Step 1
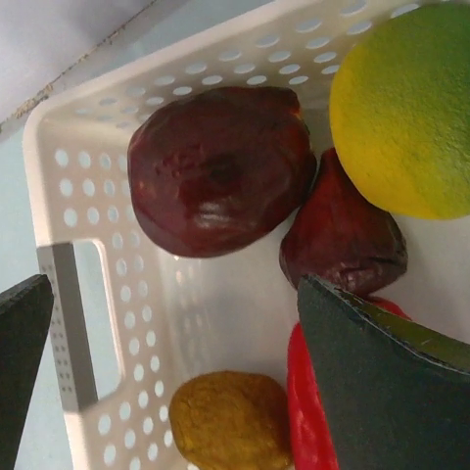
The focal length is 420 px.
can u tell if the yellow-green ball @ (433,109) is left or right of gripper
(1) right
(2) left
1
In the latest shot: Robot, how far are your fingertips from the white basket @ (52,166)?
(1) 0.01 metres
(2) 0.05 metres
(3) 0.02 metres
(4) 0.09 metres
4
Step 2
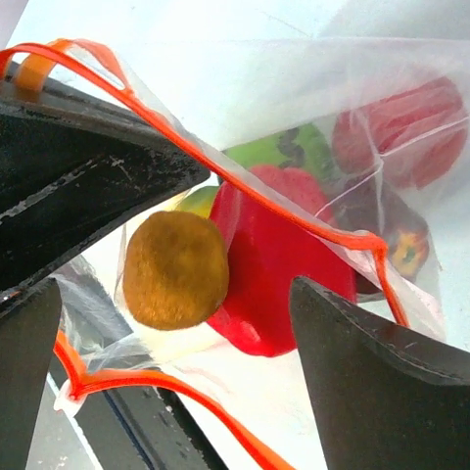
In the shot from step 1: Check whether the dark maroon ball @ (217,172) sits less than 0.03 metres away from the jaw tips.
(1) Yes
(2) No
2
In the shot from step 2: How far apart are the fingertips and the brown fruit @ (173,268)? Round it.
0.02 metres
